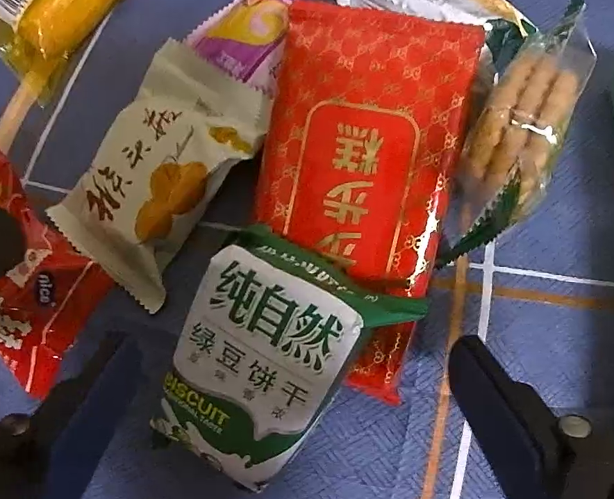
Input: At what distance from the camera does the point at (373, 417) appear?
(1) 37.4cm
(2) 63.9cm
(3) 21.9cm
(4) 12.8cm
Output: 4
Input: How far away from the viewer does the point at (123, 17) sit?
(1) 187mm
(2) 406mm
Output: 1
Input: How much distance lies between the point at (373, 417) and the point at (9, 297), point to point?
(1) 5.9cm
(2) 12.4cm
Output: 2
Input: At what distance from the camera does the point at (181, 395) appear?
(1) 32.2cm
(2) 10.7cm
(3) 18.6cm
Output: 2
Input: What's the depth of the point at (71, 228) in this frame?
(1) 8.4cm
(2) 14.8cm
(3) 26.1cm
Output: 2
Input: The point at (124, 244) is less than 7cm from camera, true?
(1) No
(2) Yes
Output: 1
